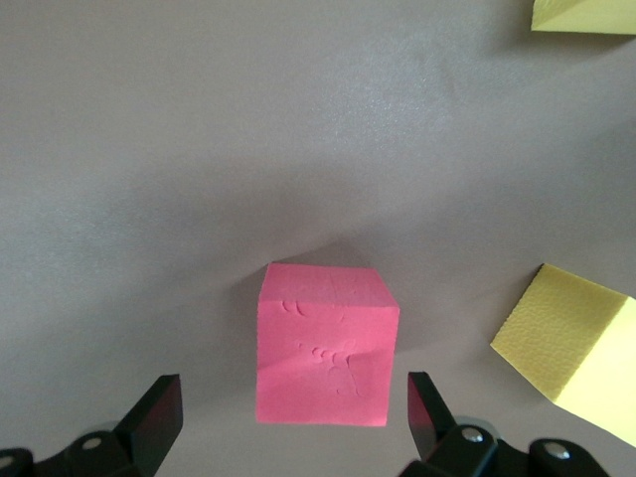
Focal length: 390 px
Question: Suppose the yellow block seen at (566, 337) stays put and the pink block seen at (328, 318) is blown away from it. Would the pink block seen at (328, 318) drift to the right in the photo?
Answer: No.

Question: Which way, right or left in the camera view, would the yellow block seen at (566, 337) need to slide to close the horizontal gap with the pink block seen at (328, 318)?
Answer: Left.

